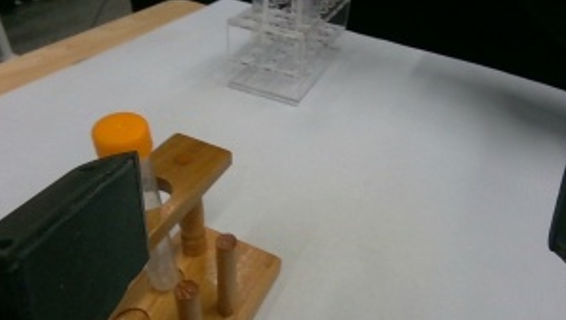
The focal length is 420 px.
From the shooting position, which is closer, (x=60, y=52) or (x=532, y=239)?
(x=532, y=239)

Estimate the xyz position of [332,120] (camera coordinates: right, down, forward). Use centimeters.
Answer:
(4.9, -3.8, 40.2)

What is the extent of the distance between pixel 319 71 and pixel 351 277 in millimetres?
275

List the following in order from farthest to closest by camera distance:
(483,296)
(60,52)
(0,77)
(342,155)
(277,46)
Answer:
(60,52), (0,77), (277,46), (342,155), (483,296)

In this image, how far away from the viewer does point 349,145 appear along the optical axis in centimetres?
37.3

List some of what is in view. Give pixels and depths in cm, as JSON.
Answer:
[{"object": "rack", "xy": [181, 303], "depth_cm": 16.8}]

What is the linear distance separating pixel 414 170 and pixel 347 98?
0.122 metres

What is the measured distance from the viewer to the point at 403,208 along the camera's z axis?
12.35 inches

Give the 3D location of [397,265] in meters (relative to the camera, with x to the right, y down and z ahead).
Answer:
(0.076, 0.070, 0.273)

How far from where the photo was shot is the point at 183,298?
0.166 metres

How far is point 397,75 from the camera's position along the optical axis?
485 millimetres

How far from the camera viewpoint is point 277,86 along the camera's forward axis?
1.432 feet

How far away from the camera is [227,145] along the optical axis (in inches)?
14.27

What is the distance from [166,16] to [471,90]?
447 mm

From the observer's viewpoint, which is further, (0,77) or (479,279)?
(0,77)

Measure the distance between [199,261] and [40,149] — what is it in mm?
186

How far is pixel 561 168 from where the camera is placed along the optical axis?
0.367m

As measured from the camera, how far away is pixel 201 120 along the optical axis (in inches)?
15.30
